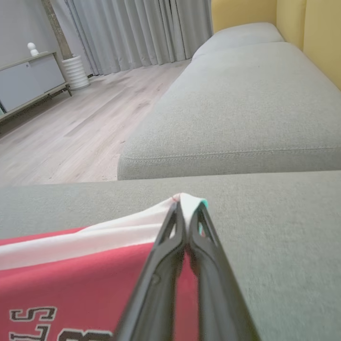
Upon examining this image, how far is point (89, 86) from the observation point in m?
3.265

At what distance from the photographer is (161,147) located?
20.23 inches

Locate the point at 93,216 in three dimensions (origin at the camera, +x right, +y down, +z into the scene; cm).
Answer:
(-10.0, 6.0, 30.6)

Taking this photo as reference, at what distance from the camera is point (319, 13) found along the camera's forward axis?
0.899 meters

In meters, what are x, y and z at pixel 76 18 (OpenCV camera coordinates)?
(-1.326, -2.154, 3.508)

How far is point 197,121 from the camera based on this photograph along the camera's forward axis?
1.781 feet

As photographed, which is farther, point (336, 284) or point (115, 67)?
point (115, 67)

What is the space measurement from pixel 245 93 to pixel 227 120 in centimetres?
14.8

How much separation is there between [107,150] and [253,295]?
4.369ft

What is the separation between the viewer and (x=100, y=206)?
325mm

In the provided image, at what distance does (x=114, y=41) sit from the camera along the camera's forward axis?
3.569 m

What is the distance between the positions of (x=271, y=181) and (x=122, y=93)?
2.473m

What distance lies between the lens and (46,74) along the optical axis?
2623 mm

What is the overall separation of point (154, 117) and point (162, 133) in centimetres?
11.3

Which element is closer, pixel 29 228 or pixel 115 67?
pixel 29 228

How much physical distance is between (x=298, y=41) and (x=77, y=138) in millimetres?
1482

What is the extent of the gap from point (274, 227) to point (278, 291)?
0.070 m

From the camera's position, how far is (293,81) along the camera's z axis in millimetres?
627

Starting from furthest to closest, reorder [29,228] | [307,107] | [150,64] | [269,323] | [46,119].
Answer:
[150,64]
[46,119]
[307,107]
[29,228]
[269,323]

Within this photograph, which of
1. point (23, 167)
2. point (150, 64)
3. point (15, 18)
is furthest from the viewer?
point (150, 64)

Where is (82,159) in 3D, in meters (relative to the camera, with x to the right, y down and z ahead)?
(-0.510, -0.065, 1.398)

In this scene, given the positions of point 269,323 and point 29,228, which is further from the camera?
point 29,228

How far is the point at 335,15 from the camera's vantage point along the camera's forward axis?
2.368 feet
